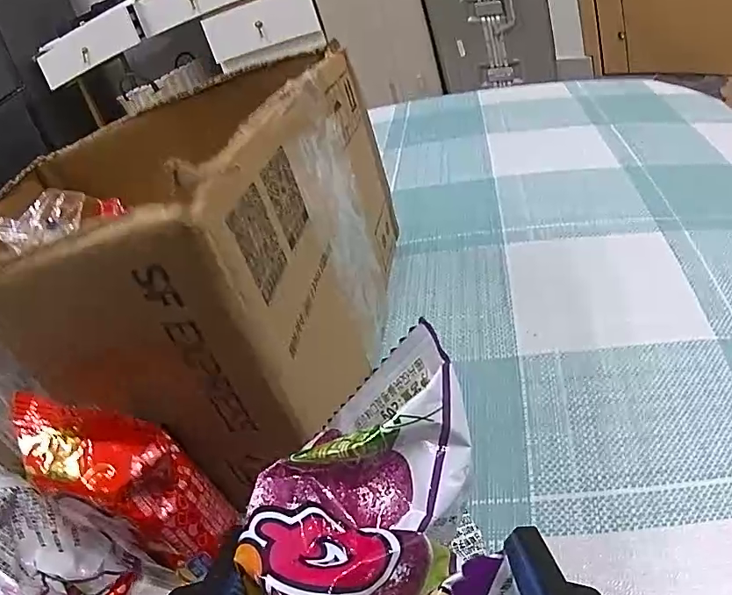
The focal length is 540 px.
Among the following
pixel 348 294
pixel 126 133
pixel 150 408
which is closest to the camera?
pixel 150 408

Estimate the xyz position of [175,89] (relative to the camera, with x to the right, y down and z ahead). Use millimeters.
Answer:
(-661, -764, 1732)

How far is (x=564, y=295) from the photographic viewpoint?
21.2 centimetres

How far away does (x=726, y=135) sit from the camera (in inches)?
12.22

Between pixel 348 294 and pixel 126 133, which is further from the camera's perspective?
pixel 126 133

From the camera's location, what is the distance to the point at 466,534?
0.10 m

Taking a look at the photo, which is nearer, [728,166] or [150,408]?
[150,408]

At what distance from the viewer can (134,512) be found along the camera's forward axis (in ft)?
0.39

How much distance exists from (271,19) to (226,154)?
1693 mm

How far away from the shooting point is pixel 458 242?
10.32 inches

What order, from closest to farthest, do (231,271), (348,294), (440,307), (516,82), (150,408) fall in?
1. (231,271)
2. (150,408)
3. (348,294)
4. (440,307)
5. (516,82)

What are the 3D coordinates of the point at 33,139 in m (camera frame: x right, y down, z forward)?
(-1.336, -0.715, 1.841)

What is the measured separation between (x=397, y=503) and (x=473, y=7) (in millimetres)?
1639

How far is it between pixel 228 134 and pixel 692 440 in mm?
234

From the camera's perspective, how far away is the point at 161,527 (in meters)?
0.12

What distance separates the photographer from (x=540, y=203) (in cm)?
27.7

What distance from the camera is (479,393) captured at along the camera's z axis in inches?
7.11

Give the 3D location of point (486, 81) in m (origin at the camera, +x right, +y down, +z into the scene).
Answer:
(0.361, -0.688, 1.560)

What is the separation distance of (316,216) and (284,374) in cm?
5.6

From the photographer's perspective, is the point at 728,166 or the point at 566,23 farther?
the point at 566,23

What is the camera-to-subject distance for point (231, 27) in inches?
61.60

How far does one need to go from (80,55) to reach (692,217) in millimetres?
2000

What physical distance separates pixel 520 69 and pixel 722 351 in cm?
157.2
